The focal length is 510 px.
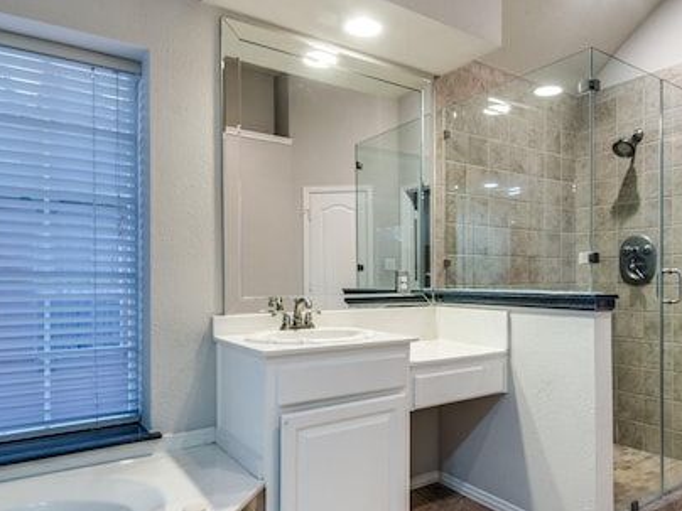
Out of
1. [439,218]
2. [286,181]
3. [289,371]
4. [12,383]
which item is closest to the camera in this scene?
[289,371]

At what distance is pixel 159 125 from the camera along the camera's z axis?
6.68 feet

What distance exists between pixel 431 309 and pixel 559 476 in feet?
3.25

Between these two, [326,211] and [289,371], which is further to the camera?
[326,211]

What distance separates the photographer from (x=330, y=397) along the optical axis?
1.66 meters

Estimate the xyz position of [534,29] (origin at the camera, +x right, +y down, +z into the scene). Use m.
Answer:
(1.07, -1.24, 2.76)

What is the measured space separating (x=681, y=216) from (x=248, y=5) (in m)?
2.39

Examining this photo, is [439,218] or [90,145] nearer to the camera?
[90,145]

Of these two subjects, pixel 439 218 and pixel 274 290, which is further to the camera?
pixel 439 218

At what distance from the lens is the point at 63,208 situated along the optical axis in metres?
2.02

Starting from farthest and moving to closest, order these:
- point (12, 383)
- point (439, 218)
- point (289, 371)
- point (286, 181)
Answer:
point (439, 218)
point (286, 181)
point (12, 383)
point (289, 371)

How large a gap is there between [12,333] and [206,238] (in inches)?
28.9

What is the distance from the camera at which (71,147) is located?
6.70ft

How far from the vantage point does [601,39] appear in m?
2.95

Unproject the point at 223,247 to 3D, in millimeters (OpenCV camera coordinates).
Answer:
(-466, -31, 2126)

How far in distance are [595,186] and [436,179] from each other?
0.94 meters

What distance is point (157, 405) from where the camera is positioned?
199 cm

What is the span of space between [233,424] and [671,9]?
3.14 m

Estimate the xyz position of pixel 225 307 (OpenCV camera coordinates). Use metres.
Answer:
(-0.46, 0.22, 2.11)

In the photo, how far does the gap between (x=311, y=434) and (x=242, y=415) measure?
12.1 inches

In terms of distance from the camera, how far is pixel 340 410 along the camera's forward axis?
167 cm

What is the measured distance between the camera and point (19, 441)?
1.89 metres

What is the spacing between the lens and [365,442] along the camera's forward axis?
170 centimetres
